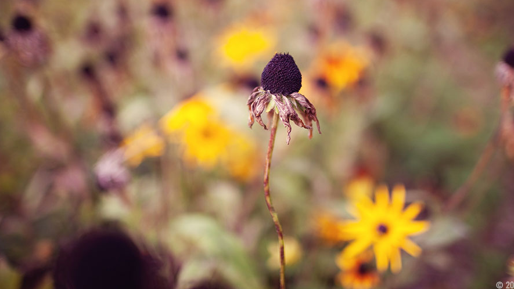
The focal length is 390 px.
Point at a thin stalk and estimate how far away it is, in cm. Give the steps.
Position in the image: (474, 172)
Edge pixels: (448, 210), (499, 128)
Span in the image = √((499 − 448)² + (210 − 128)²) = 97 px
Actual span ≈ 6.1 cm
Depth = focal length × actual span / span in the image = 390 × 6.1 / 97 = 24.5 cm
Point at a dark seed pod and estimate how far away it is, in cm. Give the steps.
Position in the image: (281, 75)
Edge pixels: (275, 54), (289, 94)
Span in the image = √((289 − 275)² + (94 − 54)²) = 42 px
Actual span ≈ 1.6 cm
Depth = focal length × actual span / span in the image = 390 × 1.6 / 42 = 14.9 cm
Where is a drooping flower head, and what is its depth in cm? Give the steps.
Position in the image: (282, 96)
Edge pixels: (268, 62), (308, 137)
Span in the image = √((308 − 268)² + (137 − 62)²) = 85 px
Actual span ≈ 3.2 cm
Depth = focal length × actual span / span in the image = 390 × 3.2 / 85 = 14.7 cm
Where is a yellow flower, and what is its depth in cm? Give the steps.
Position in the image: (383, 227)
Edge pixels: (344, 257), (419, 202)
Span in the image = √((419 − 344)² + (257 − 202)²) = 93 px
Actual span ≈ 5.7 cm
Depth = focal length × actual span / span in the image = 390 × 5.7 / 93 = 23.9 cm
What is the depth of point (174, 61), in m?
0.292
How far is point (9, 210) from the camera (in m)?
0.338
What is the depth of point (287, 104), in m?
0.143
